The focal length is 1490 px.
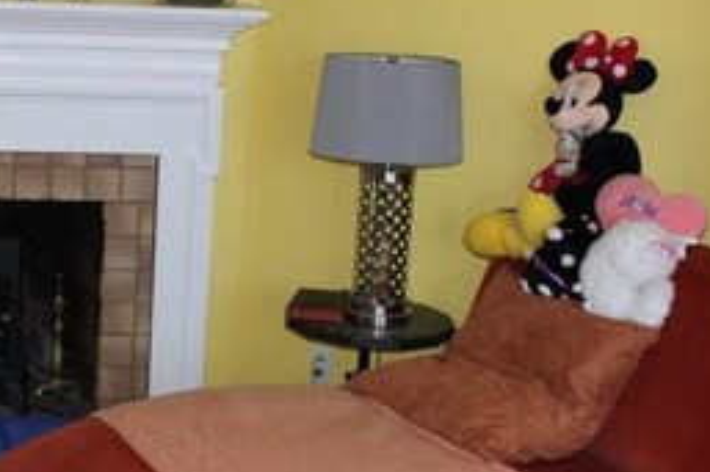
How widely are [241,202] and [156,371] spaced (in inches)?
21.3

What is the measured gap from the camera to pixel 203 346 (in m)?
4.26

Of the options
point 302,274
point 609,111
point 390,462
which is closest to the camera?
point 390,462

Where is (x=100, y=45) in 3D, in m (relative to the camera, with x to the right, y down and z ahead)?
(-0.68, -0.51, 3.95)

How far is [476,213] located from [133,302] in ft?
3.25

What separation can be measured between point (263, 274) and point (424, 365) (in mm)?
1046

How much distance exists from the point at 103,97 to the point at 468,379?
1.38 metres

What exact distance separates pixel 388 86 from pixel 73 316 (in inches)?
56.2

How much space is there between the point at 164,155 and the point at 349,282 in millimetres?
628

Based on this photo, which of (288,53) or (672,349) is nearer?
(672,349)

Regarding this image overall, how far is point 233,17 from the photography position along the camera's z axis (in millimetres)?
3944

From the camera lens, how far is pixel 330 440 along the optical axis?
3.04 metres

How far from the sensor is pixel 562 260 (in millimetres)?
3355

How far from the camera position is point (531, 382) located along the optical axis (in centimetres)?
319

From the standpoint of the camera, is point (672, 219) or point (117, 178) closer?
point (672, 219)

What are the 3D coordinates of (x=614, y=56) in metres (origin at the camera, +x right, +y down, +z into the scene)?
(0.59, -0.42, 3.55)

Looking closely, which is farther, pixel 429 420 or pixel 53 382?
pixel 53 382

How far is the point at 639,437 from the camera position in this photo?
10.3ft

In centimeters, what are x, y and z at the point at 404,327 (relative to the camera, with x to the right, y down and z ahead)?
(12, 22, 373)

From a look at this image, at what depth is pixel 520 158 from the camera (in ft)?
12.8

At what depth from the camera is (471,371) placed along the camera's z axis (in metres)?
3.27

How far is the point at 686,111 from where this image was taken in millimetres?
3657

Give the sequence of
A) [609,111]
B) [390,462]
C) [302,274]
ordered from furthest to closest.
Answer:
[302,274] > [609,111] > [390,462]
